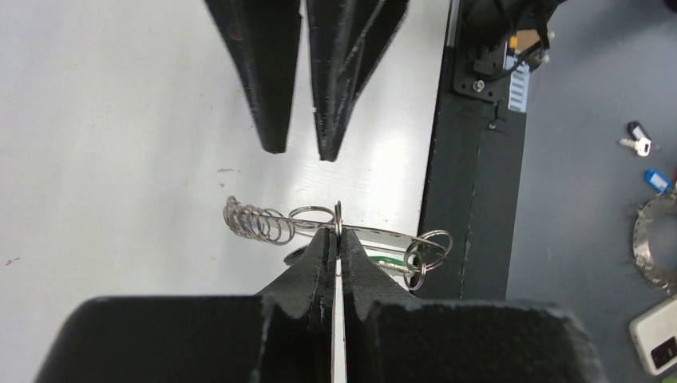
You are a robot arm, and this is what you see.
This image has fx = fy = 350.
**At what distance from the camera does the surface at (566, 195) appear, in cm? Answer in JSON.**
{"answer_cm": 47.6}

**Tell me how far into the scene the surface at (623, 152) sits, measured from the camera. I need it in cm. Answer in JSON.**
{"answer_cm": 50.2}

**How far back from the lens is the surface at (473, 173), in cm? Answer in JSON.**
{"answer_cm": 44.5}

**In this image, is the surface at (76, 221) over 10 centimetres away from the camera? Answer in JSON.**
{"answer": true}

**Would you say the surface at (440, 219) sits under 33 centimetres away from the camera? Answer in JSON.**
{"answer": false}

